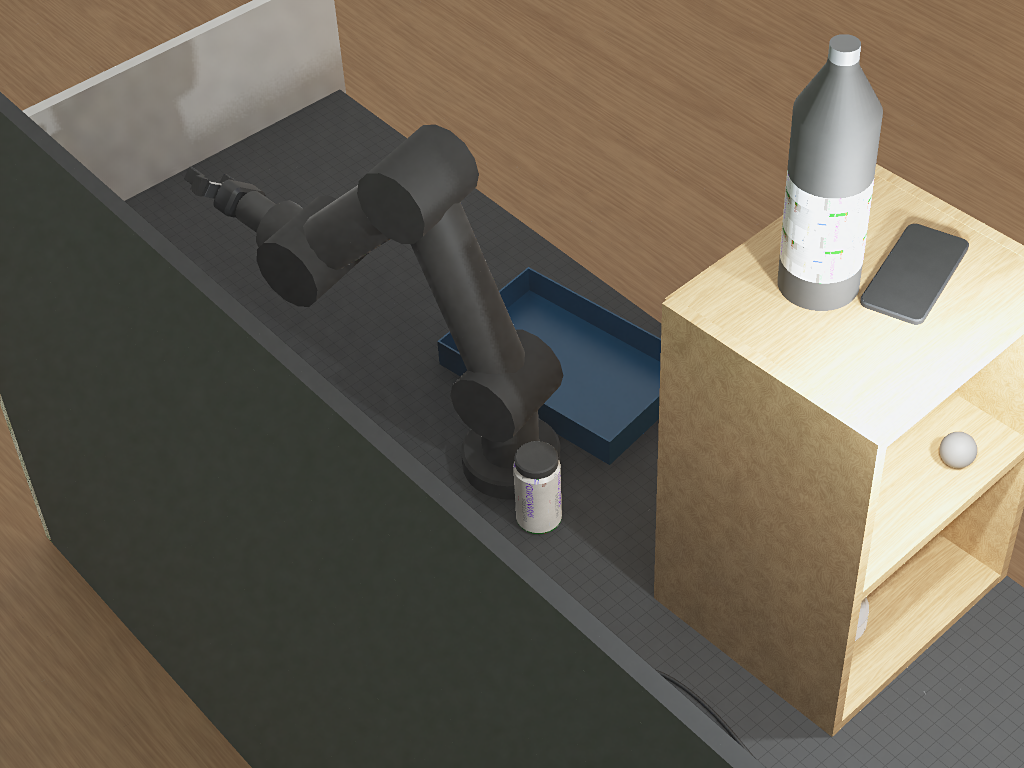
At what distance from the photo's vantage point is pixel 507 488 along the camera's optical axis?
7.890ft

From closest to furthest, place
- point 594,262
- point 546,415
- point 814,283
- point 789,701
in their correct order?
point 814,283 → point 789,701 → point 546,415 → point 594,262

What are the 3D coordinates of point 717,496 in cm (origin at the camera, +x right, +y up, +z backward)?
(23.5, -12.8, -205.5)

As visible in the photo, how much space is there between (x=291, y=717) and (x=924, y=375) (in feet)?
3.65

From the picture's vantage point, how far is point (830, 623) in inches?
79.36

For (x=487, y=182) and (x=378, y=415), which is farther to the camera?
(x=487, y=182)

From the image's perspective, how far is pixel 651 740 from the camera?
160.0 cm

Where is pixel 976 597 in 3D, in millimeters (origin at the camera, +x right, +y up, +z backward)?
(584, -268, -2263)

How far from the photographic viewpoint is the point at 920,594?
2.27m

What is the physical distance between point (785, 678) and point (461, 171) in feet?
2.38

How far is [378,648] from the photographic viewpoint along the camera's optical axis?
6.799ft

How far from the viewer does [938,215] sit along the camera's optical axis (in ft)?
6.61

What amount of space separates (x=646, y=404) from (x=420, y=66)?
1.87 m

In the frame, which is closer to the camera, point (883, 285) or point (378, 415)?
point (883, 285)

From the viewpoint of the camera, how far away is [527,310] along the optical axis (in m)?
2.68

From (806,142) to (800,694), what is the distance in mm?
718

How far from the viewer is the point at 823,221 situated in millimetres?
1827
